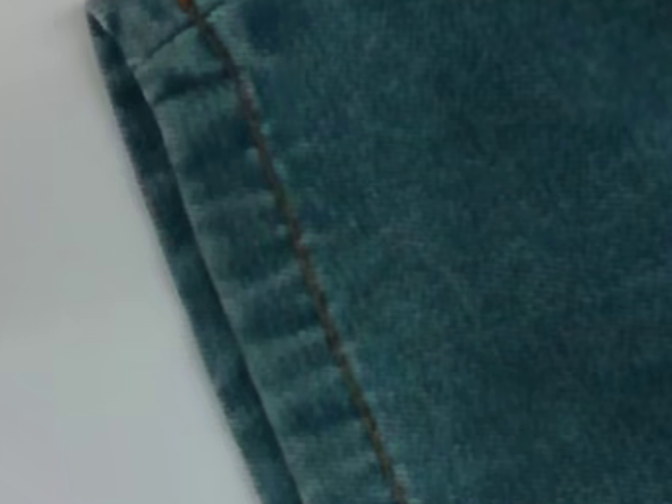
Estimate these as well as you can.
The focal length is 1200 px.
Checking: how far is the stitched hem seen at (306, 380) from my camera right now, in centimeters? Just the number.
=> 21.8
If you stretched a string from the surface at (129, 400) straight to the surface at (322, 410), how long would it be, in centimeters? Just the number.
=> 3.7
